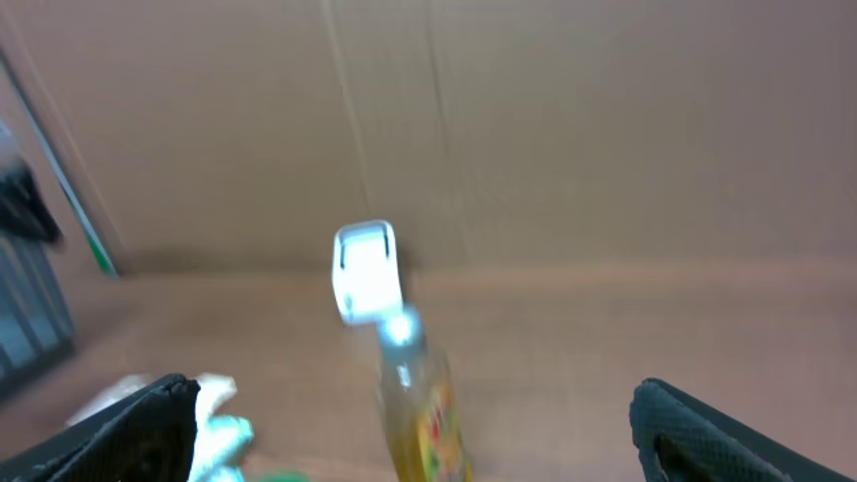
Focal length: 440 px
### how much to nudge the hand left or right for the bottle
Best guess: 7 mm to the left.

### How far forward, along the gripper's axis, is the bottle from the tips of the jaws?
Something like 143 mm.

